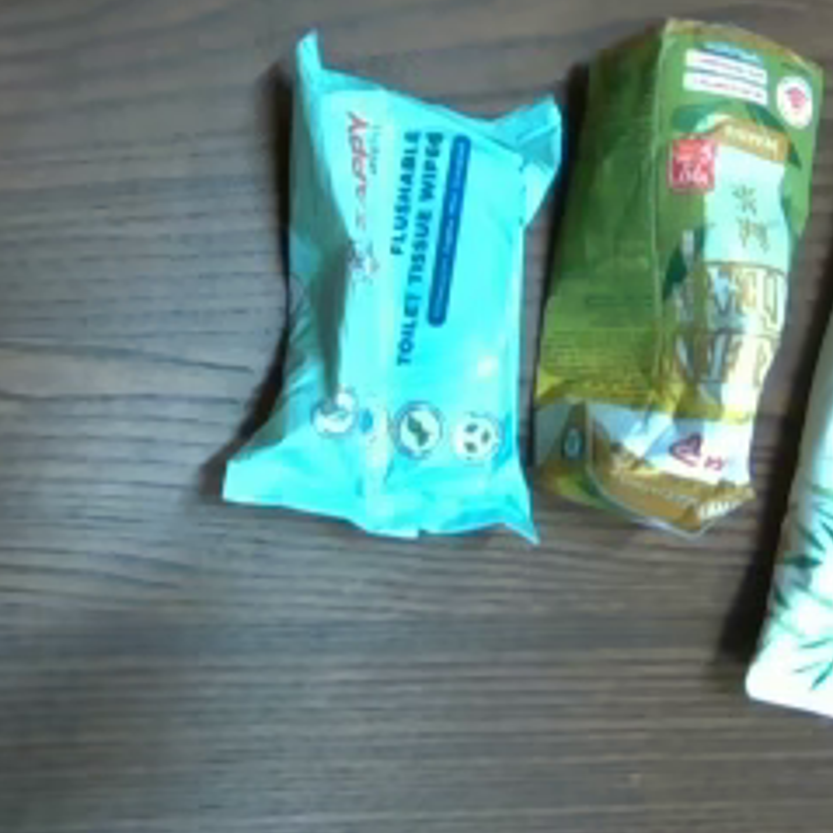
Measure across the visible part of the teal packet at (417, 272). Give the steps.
Physical size ≈ 11.0 cm
Endpoints: (374, 533), (445, 110)
Size in pixels = √((445 - 374)² + (533 - 110)²) = 429 px
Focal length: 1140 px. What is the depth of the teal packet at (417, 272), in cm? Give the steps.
Distance from the camera = focal length · physical size / size in pixels = 1140 · 11.0 / 429 = 29.2 cm
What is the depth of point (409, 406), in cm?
28.5
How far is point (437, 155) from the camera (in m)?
0.293
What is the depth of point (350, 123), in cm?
29.0
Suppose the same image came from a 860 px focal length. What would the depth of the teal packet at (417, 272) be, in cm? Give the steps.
Distance from the camera = focal length · physical size / size in pixels = 860 · 11.0 / 429 = 22.1 cm
